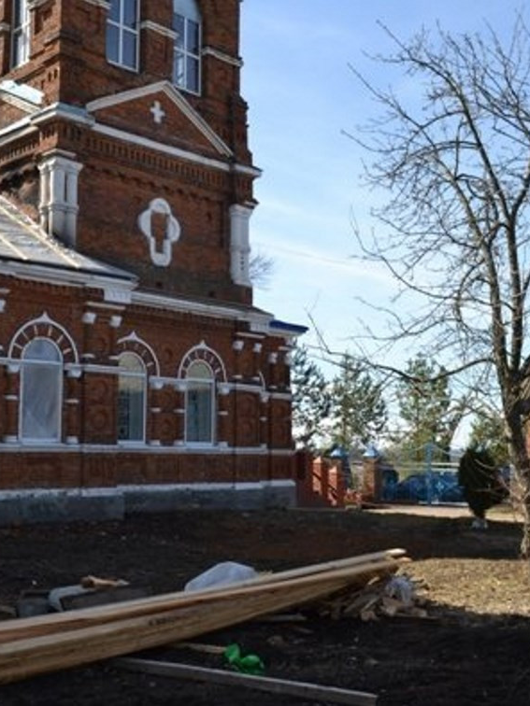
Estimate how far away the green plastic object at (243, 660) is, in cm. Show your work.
Edges: (223, 650), (263, 671)
Actual size: about 38.7 cm
Size in the image = sqrt((263 - 223)^2 + (671 - 650)^2) = 45 px
Focal length: about 940 px
Distance from the camera = focal length * actual size / size in the image = 940 * 38.7 / 45 = 808.4 cm
